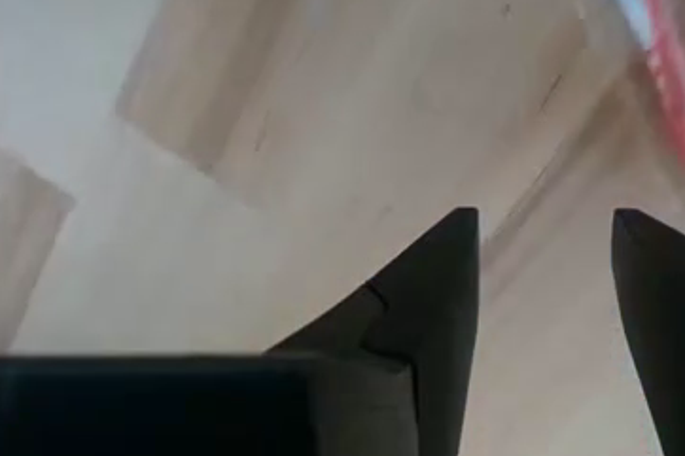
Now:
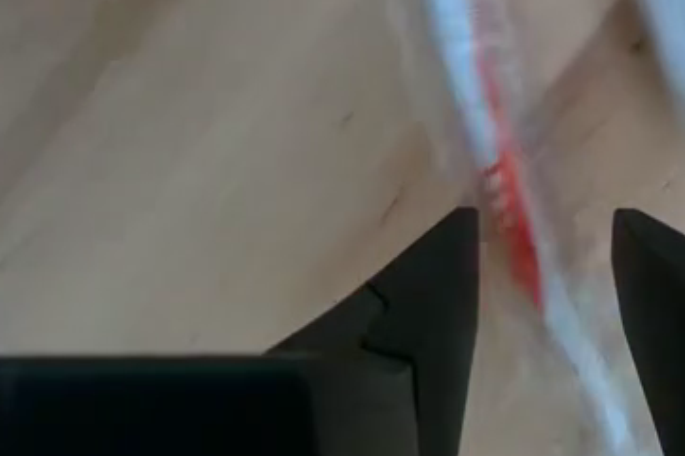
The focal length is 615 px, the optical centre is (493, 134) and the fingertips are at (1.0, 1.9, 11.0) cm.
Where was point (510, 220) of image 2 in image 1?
[668, 99]
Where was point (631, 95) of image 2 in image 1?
out of view
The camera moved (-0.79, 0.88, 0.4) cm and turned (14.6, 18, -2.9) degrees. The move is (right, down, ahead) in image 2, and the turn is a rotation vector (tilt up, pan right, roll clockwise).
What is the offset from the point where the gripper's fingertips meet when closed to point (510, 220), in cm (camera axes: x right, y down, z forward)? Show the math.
Same point in image 1: (668, 99)
Lens distortion: small
With the camera's turn undone = (668, 99) rotated by (-14.6, -18, 2.9) degrees = (468, 261)
Shift in x = 468 - 510 = -42 px
Pixels from centre = 468 - 493 = -25 px
Depth = (focal length × move right - pixels from centre × move ahead) / shift = (615 × (-0.79) - (-25) × 0.4) / (-42) = (-485.85 - (-10)) / (-42) = -475.85 / (-42) = 11.3 cm
Right of the camera = (x - centre x) × depth / focal length = (510 - 493) × 11.3 / 615 = 0.3 cm
Down from the camera = (y - centre y) × depth / focal length = (220 - 134) × 11.3 / 615 = 1.6 cm
Offset = (right, down, depth) - fingertips = (0.3, 1.6, 11.3) - (1.0, 1.9, 11.0) = (-0.7, -0.3, 0.3) cm
Between the fingers? yes
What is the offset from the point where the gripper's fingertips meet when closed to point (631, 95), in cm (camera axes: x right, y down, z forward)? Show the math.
Same point in image 1: out of view, so can't triangulate
Depth by eye ≈ 12.7 cm
Right of the camera = (x - centre x) × depth / focal length = (631 - 493) × 12.7 / 615 = 2.8 cm
Down from the camera = (y - centre y) × depth / focal length = (95 - 134) × 12.7 / 615 = -0.8 cm
Offset = (right, down, depth) - fingertips = (2.8, -0.8, 12.7) - (1.0, 1.9, 11.0) = (1.8, -2.7, 1.7) cm
Between the fingers? no
